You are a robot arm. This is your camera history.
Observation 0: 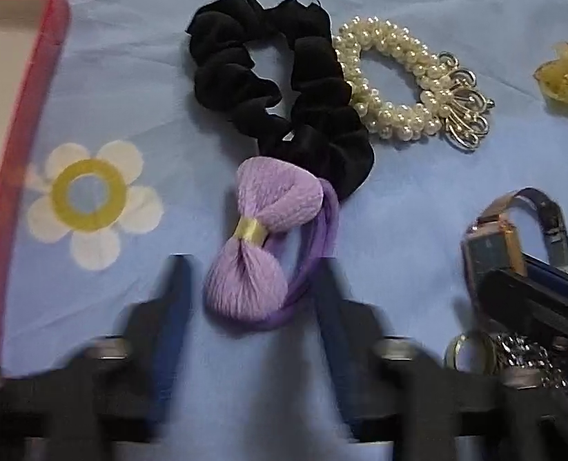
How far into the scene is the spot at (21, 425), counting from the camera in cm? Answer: 6.6 centimetres
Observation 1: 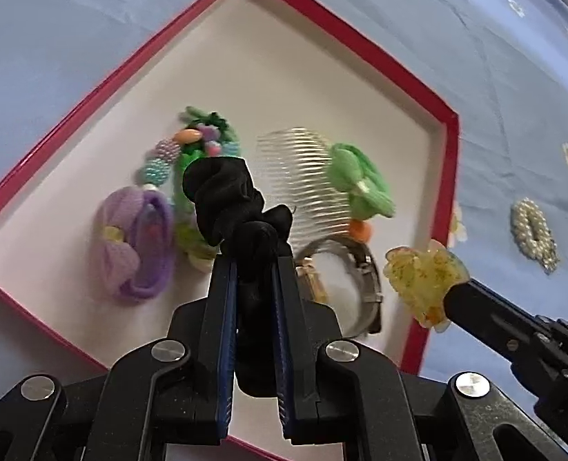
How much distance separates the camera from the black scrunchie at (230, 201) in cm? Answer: 13.0 centimetres
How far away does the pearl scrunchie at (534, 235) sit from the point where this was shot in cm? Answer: 37.7 centimetres
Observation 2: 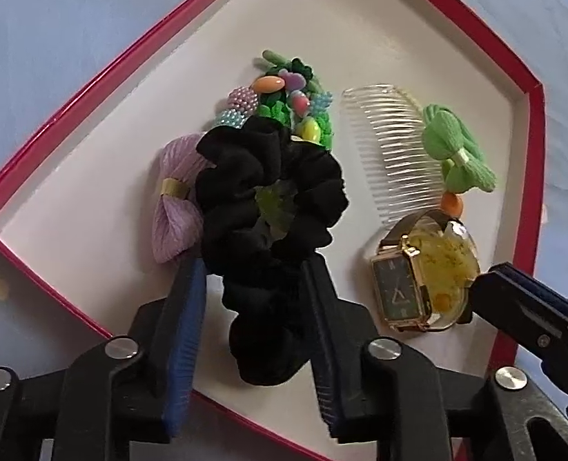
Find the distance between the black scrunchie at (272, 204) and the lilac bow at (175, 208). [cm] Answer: 3.3 centimetres
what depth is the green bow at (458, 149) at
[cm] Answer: 18.9 centimetres
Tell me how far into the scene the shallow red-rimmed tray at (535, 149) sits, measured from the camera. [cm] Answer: 24.7 centimetres
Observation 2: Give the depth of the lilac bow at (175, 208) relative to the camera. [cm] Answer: 13.8 centimetres
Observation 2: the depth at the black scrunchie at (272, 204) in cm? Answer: 14.9 centimetres
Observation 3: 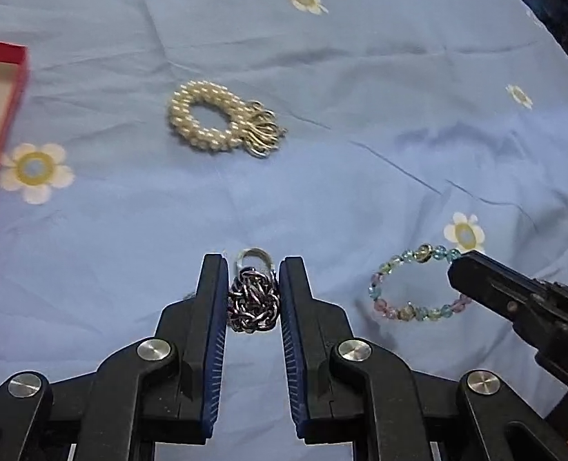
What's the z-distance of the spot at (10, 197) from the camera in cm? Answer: 21.4 centimetres
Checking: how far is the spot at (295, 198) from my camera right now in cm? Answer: 29.8 centimetres
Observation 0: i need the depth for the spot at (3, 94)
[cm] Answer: 12.9 centimetres
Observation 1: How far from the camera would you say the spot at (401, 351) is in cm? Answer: 23.4 centimetres
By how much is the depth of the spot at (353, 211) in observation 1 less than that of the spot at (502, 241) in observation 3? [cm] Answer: 10.6 centimetres
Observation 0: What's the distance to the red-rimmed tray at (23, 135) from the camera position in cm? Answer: 11.7 centimetres
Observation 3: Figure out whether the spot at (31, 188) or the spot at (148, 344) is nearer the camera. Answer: the spot at (148, 344)
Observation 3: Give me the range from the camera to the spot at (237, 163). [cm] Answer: 29.2 centimetres
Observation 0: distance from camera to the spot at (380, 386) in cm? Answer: 7.9 centimetres
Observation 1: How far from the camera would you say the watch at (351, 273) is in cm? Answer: 24.9 centimetres
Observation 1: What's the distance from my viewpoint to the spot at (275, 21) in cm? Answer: 29.9 centimetres
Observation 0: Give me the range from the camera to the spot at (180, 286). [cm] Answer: 10.9 centimetres
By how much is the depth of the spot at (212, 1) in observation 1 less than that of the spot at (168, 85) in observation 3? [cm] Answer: 3.9 centimetres
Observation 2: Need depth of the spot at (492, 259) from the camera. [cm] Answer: 22.6 centimetres
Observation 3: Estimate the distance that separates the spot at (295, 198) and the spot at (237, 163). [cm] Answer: 4.7 centimetres
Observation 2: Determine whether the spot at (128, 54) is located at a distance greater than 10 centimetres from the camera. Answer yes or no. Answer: yes
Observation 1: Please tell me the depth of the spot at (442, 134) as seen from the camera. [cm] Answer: 33.1 centimetres
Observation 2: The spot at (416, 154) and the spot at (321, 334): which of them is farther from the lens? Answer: the spot at (416, 154)
